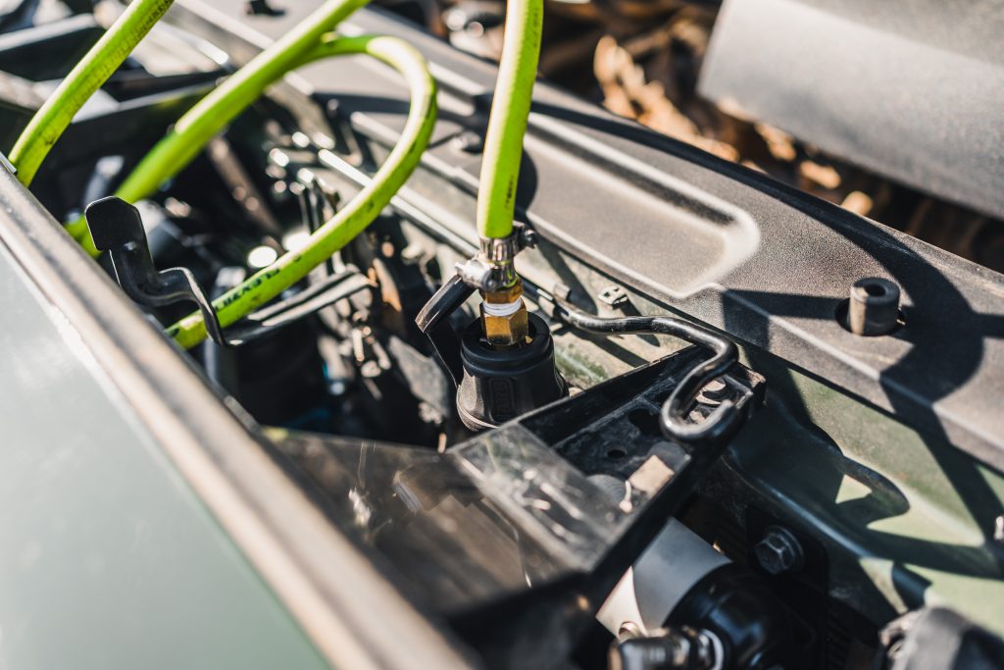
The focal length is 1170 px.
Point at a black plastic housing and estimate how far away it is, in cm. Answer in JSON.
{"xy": [506, 377], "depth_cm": 46.6}
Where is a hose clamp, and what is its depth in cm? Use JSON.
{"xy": [496, 260], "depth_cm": 46.0}
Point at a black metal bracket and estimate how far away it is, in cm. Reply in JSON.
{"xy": [687, 385], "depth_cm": 43.2}
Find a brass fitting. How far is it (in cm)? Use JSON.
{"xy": [505, 316], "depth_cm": 46.5}
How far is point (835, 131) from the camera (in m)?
0.671
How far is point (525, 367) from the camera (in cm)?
46.7
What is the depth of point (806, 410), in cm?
46.5
